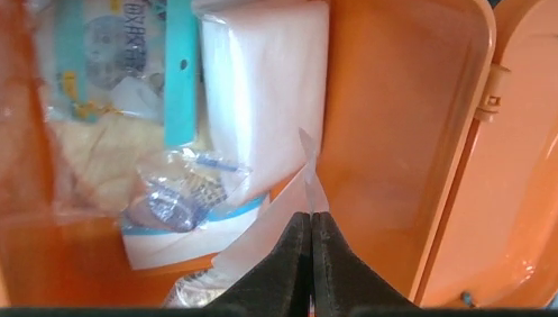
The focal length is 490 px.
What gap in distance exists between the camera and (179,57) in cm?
21.5

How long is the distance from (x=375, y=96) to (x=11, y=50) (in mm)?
153

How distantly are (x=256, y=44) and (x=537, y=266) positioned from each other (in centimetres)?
25.4

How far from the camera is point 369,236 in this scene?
0.24m

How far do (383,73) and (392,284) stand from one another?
9.8 cm

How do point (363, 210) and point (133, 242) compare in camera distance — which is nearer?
point (363, 210)

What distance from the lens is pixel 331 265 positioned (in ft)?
0.32

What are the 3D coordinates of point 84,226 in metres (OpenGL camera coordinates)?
(-0.110, -0.039, -0.284)

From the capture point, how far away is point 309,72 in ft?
0.81

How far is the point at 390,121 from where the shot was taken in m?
0.22

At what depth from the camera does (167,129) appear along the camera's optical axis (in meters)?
0.22

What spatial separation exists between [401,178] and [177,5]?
119mm

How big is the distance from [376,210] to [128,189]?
0.12 m

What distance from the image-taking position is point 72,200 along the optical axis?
258mm

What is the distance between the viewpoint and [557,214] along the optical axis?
12.13 inches

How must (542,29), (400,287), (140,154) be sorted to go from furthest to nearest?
(140,154), (400,287), (542,29)

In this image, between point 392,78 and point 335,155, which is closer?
point 392,78

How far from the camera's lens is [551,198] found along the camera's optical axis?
0.994ft

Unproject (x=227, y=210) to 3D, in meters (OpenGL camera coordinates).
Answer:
(-0.027, -0.027, -0.259)

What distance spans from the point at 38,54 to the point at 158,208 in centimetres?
8.3

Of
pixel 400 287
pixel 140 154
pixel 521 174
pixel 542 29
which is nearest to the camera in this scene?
pixel 542 29

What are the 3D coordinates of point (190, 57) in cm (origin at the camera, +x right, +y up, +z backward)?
(-3.8, 4.4, -21.7)

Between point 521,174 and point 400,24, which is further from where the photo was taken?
point 521,174
